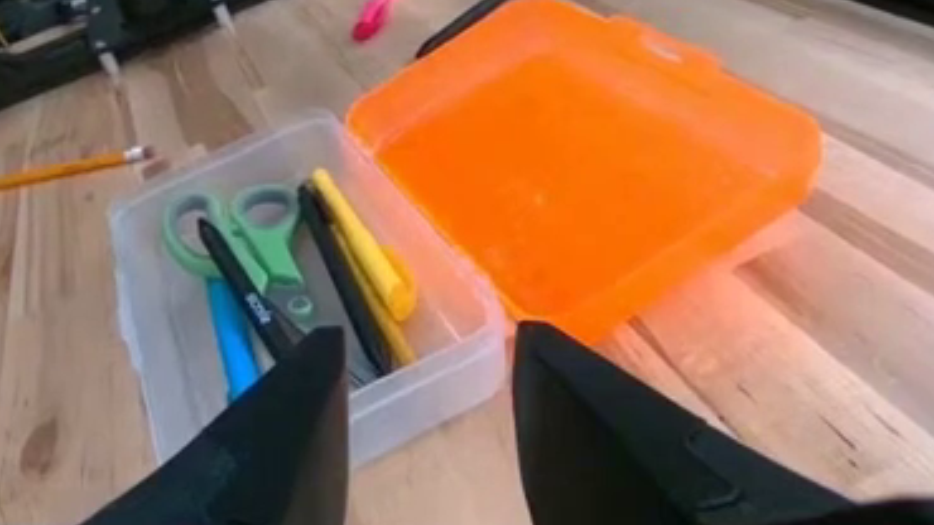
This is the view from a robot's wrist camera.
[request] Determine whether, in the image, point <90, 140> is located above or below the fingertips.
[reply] Above.
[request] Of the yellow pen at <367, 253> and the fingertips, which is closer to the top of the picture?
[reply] The yellow pen at <367, 253>.
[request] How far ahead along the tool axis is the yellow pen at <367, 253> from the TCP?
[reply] 242 millimeters.
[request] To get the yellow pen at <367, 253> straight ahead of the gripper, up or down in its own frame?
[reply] Down.
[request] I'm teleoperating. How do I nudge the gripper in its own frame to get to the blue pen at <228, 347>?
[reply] 61 millimeters left, 118 millimeters down, 206 millimeters forward.
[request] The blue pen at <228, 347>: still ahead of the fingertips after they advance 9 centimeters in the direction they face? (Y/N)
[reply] Y.
